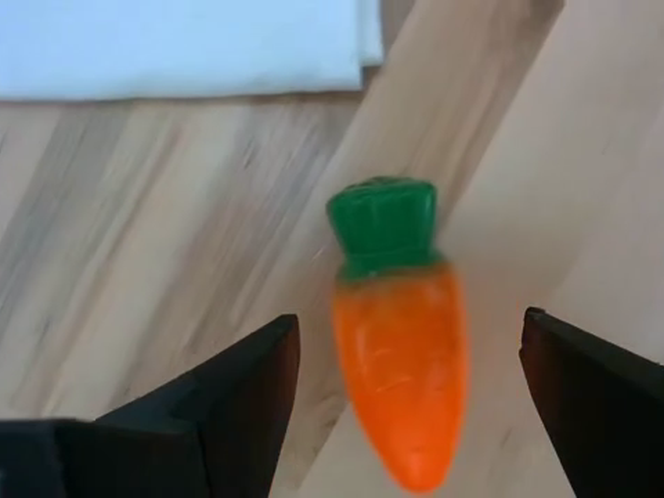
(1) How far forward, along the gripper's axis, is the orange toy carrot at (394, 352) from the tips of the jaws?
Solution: 1.4 cm
